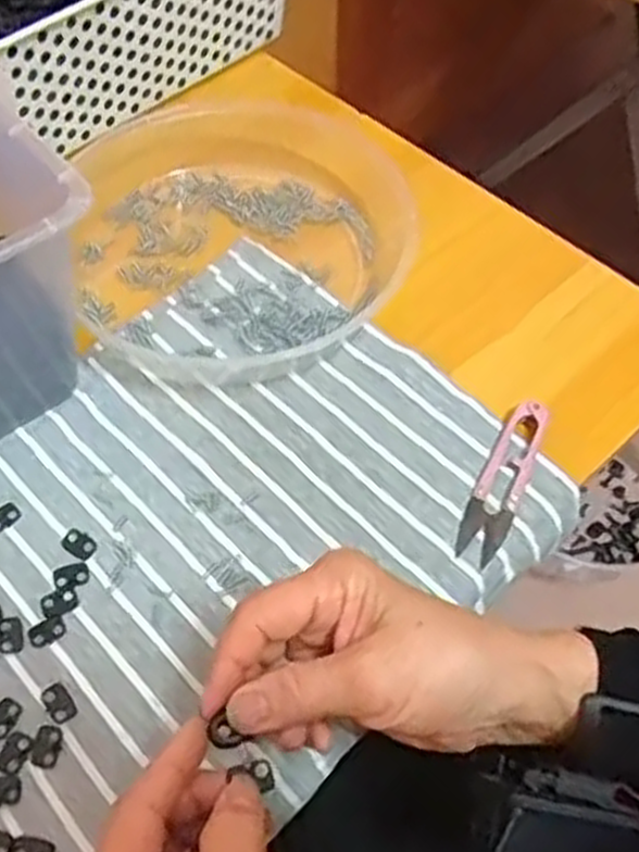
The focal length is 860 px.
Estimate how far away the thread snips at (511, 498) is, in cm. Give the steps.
Endpoints: (544, 407), (480, 569)
True span ≈ 9.2 cm
Span in the image = sqrt((544 - 480)^2 + (569 - 407)^2) = 174 px
Depth = focal length * true span / span in the image = 860 * 9.2 / 174 = 45.5 cm
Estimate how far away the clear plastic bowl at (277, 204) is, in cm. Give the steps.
Endpoints: (75, 240), (418, 240)
True span ≈ 22.1 cm
Span in the image = 418 - 75 = 343 px
Depth = focal length * true span / span in the image = 860 * 22.1 / 343 = 55.4 cm
